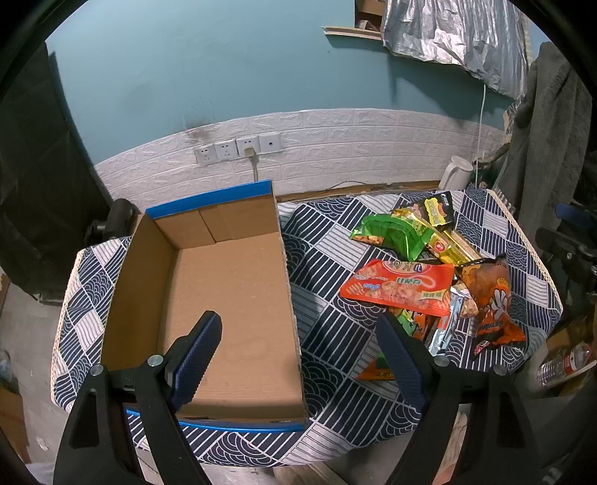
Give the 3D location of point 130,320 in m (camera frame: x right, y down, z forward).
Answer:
(-0.226, 0.093, 0.241)

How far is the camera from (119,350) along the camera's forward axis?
20.1 centimetres

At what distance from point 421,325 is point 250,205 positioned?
0.962ft

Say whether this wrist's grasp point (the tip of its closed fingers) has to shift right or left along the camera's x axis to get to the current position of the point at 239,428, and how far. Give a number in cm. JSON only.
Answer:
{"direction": "left", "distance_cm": 4.4}

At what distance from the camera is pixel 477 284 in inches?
10.59

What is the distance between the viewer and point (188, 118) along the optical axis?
651 millimetres

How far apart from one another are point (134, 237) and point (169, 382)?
0.309 meters

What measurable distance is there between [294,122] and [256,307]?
0.694 metres

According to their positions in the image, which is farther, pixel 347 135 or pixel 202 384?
pixel 347 135

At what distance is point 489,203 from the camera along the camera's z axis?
17.27 inches

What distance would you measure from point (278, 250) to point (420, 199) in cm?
32.3

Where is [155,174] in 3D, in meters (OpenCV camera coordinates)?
(-0.596, -0.327, 0.793)

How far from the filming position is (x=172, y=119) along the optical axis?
2.094 feet

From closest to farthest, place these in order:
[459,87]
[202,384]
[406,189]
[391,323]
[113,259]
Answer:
[391,323] → [202,384] → [113,259] → [459,87] → [406,189]

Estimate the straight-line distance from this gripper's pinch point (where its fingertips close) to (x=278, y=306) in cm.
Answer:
20.0

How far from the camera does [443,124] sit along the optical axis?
0.762 meters

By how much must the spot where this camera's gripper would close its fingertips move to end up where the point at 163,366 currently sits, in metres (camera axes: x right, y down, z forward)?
(-0.049, 0.008, -0.065)

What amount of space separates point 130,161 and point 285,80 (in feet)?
2.273

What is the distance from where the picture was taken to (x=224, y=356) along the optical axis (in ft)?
0.919

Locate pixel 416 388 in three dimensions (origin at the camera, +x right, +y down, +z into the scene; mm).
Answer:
(42, 48, 62)

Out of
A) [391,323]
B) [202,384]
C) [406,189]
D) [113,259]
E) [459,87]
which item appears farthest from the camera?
[406,189]

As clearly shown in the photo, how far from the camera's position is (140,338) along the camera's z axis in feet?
0.820

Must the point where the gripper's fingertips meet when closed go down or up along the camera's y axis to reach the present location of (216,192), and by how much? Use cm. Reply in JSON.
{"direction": "up", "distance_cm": 12.2}

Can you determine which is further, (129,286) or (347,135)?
(347,135)

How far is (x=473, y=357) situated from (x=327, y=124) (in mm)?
838

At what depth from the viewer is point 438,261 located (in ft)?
1.108

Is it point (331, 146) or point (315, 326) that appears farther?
point (331, 146)
